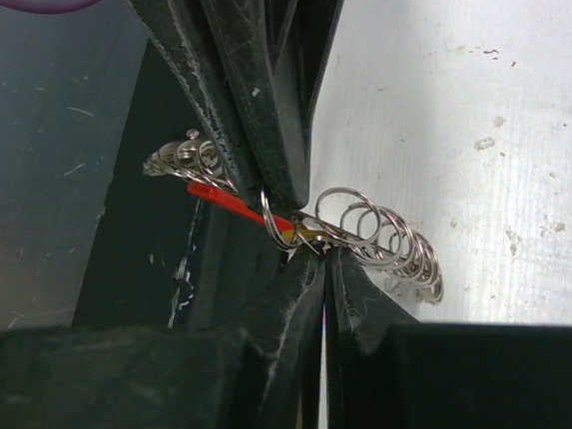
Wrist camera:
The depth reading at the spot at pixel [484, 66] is 257 mm.
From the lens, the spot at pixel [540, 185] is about 232 mm away.
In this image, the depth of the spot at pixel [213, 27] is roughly 97 mm.
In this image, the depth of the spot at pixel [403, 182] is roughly 256 mm.
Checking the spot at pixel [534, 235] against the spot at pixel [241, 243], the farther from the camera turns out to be the spot at pixel [241, 243].
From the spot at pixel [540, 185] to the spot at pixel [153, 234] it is 242 mm.
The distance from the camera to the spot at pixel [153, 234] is 296 mm.
